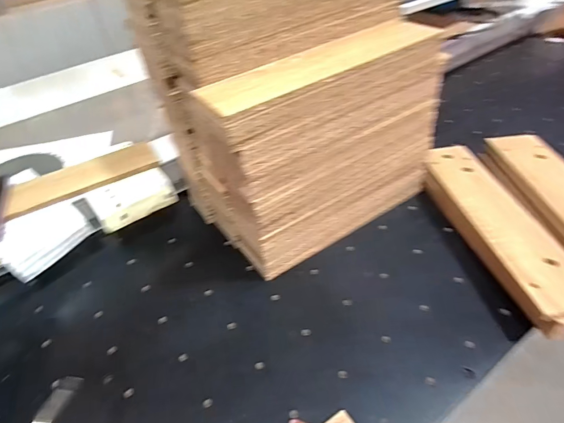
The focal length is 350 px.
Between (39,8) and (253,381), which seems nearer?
(253,381)

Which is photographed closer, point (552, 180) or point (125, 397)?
point (125, 397)

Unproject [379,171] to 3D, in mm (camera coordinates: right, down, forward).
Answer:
(167, -69, 628)

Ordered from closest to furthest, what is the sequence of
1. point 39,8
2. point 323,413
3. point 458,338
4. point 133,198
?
point 323,413 < point 458,338 < point 133,198 < point 39,8

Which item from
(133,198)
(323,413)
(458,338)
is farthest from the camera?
(133,198)

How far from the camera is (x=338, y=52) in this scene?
0.507 m

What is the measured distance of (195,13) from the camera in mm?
399

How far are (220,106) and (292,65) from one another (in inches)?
5.48

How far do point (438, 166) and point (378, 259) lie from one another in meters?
0.227

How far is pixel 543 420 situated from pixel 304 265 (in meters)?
1.138

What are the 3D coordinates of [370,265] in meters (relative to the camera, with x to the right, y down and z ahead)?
(0.148, 0.092, 0.613)

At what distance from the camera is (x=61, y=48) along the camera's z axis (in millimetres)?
1917

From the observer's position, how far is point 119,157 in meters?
0.699

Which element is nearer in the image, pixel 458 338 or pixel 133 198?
pixel 458 338

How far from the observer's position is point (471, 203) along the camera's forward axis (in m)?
0.623

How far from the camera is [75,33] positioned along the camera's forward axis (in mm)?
1936

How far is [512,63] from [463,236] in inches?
30.68

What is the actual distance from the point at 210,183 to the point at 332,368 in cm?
34.4

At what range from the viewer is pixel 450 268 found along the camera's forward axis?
60.1 centimetres

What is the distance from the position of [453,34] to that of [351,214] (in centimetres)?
76.3

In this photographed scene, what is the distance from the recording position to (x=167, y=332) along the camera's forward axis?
52.6 centimetres

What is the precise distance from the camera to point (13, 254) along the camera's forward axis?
543 mm

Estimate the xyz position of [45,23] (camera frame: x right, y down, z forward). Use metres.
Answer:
(-1.278, -1.017, 1.816)
